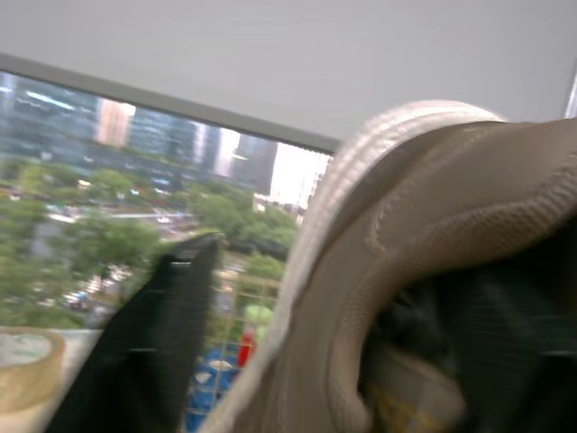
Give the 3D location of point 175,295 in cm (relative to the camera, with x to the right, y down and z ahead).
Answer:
(-2.4, 1.6, 7.1)

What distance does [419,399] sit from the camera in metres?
0.077

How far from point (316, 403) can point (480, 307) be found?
0.038 metres

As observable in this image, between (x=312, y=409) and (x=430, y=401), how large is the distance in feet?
0.083

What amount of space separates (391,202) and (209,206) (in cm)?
79.5

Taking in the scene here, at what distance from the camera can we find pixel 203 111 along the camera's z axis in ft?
2.575

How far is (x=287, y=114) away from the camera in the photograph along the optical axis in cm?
80.3

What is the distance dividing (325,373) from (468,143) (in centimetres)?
6.0

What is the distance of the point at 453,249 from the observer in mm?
66

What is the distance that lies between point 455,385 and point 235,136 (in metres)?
0.801

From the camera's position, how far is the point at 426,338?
8.2cm

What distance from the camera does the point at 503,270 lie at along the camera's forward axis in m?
0.074

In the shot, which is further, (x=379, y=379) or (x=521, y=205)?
(x=379, y=379)

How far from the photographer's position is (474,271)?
0.243 feet

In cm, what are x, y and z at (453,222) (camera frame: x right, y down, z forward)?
(2.9, 0.1, 6.5)

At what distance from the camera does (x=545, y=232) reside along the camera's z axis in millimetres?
61

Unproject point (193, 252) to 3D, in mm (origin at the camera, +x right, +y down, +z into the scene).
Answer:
(-25, 9, 89)

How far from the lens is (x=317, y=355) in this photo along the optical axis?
0.073m

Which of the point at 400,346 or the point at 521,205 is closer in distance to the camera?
the point at 521,205
